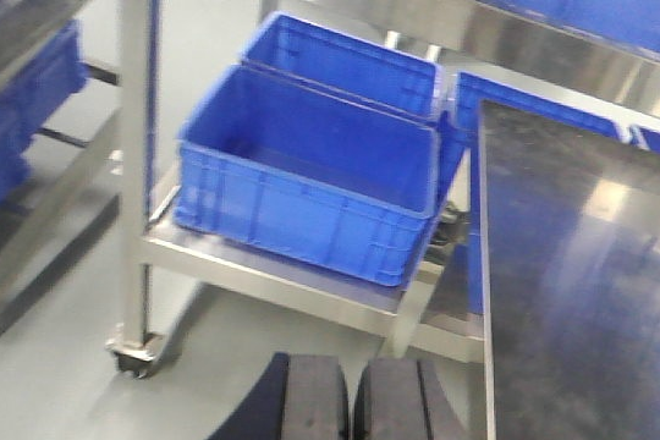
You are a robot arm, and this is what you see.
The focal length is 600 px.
[request] Determine the physical width of the blue crate located at x=312, y=210.
[A] 42.2 centimetres
[B] 77.5 centimetres
[reply] A
